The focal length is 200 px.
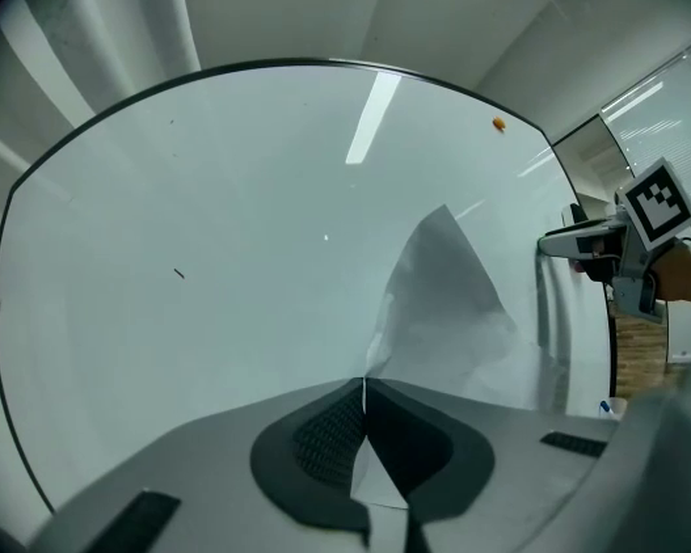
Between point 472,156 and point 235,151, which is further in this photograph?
point 472,156

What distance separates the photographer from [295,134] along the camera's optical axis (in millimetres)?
159

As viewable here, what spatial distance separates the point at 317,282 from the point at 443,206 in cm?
14.2

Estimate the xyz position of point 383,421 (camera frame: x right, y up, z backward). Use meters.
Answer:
(0.018, -0.073, -0.084)

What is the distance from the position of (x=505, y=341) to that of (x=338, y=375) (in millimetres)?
177

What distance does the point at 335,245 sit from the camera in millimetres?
147

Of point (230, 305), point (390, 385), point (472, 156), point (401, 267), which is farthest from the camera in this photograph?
point (472, 156)

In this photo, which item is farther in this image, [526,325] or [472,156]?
[472,156]

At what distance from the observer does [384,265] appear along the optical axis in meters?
0.152

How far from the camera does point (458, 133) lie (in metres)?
0.210

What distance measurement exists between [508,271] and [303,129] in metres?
0.261

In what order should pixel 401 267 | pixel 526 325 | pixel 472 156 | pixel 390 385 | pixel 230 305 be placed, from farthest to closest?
pixel 472 156 > pixel 526 325 > pixel 401 267 > pixel 230 305 > pixel 390 385

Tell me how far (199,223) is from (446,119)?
1.018ft

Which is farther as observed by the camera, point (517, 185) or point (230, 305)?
point (517, 185)

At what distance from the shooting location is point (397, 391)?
8.7 cm

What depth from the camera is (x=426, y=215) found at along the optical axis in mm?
169

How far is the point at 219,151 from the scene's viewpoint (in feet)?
0.467

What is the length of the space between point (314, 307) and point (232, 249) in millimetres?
71

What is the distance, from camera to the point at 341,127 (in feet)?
0.557

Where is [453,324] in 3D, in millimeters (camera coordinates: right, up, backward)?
(92, -41, -152)

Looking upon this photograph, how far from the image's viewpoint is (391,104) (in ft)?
0.632

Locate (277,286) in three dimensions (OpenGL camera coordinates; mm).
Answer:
(-47, -7, -134)

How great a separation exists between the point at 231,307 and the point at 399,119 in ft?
0.822
